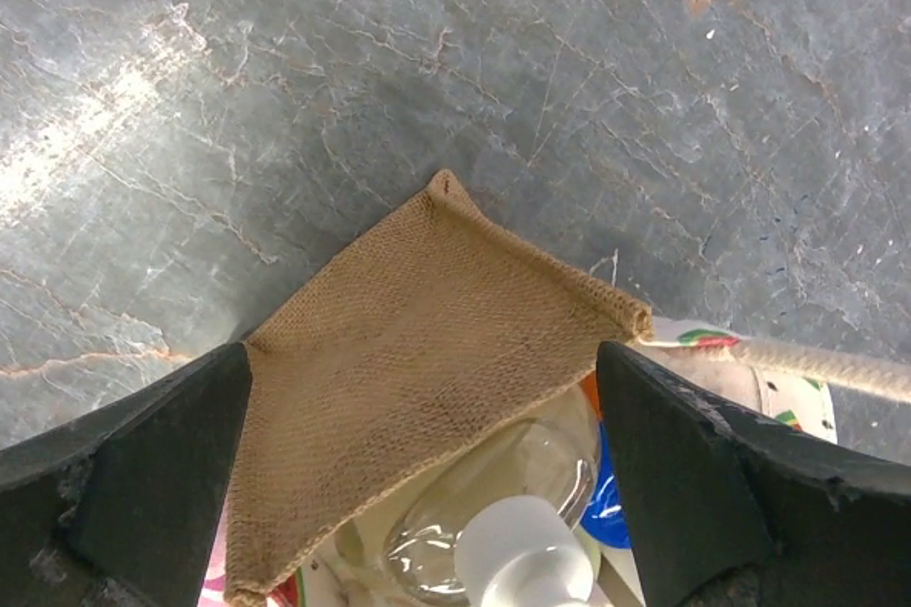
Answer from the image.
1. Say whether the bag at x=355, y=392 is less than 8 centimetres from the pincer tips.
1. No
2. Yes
2.
